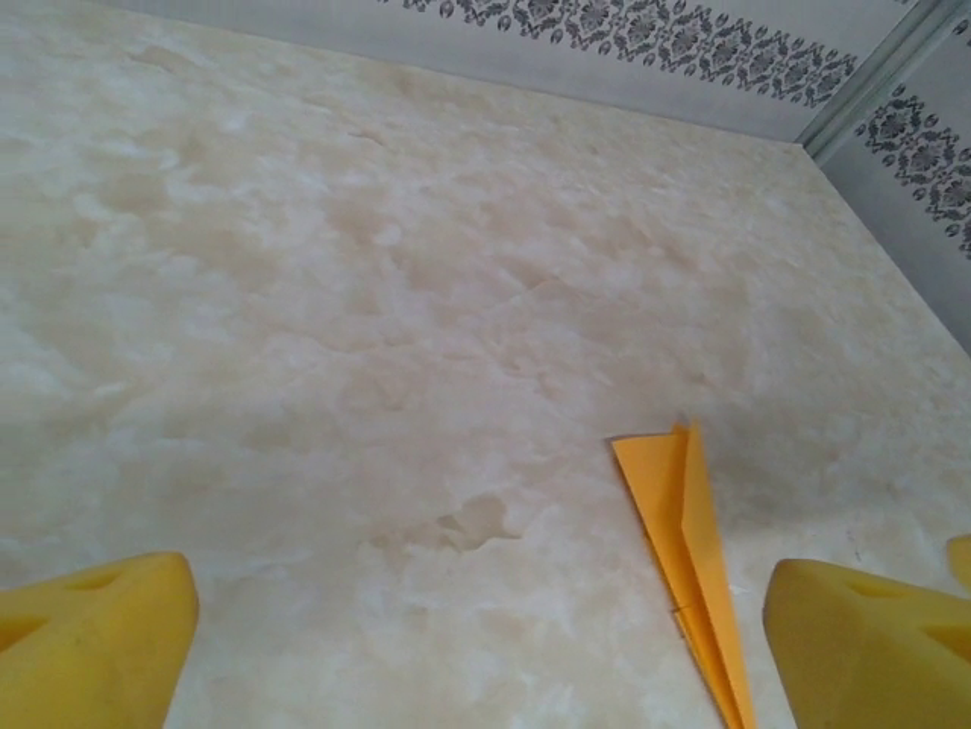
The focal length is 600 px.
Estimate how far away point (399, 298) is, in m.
0.379
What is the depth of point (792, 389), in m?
0.470
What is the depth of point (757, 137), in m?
0.736
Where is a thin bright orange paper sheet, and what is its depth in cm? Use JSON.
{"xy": [662, 467], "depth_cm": 37.2}
